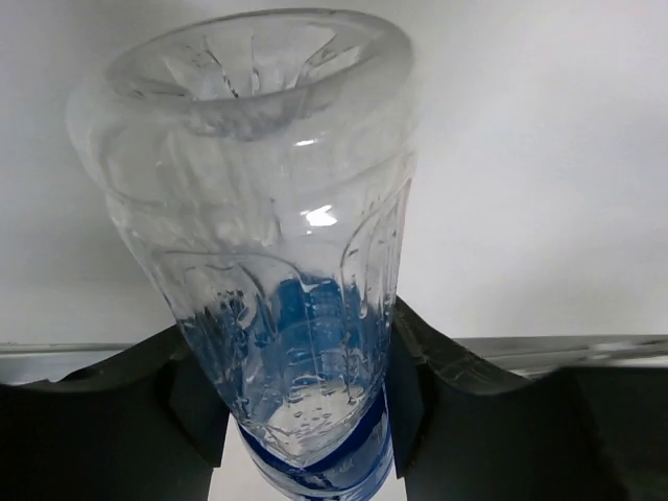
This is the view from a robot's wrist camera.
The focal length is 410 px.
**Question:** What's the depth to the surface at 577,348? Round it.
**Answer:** Depth: 53 centimetres.

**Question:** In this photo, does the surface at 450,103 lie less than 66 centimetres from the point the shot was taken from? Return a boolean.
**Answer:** true

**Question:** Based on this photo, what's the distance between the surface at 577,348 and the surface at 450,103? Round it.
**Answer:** I get 42 centimetres.

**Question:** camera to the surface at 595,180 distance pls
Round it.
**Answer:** Roughly 38 centimetres.

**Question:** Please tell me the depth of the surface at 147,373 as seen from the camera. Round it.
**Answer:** 8 centimetres or so.

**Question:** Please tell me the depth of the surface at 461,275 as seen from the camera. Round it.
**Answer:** Somewhere near 36 centimetres.

